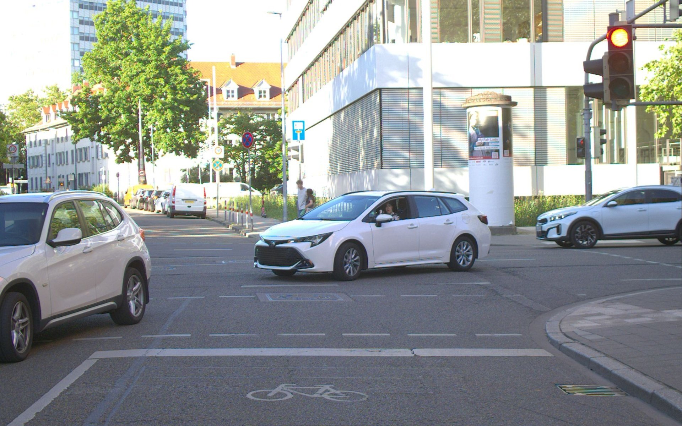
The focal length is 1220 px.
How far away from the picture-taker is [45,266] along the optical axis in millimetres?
11552

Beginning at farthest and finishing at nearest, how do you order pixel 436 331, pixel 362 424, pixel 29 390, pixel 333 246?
pixel 333 246 → pixel 436 331 → pixel 29 390 → pixel 362 424

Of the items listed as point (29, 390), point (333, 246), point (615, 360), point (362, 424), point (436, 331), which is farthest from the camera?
point (333, 246)

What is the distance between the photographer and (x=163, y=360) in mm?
10999

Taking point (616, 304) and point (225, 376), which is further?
point (616, 304)

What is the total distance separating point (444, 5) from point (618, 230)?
20.4 meters

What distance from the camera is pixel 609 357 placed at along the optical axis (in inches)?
432

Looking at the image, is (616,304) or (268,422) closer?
(268,422)

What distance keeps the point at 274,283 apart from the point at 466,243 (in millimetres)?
3820

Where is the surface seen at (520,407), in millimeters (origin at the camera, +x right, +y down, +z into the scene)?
(1331, 1450, 8920)

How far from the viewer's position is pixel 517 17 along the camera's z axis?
5301cm

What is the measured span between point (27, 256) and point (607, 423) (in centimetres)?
584

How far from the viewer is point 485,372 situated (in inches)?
412

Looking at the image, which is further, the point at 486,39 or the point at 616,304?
the point at 486,39

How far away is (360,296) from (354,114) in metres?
42.7

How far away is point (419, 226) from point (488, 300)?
161 inches

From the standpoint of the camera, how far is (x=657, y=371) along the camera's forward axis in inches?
393

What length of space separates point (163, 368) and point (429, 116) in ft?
122

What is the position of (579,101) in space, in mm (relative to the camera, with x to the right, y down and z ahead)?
(11126, -4927, 56352)

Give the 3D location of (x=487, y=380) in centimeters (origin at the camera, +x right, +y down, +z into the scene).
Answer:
(124, 141, 1011)

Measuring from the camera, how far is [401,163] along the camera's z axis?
155 ft

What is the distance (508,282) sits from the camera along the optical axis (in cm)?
1917

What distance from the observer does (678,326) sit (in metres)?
12.7
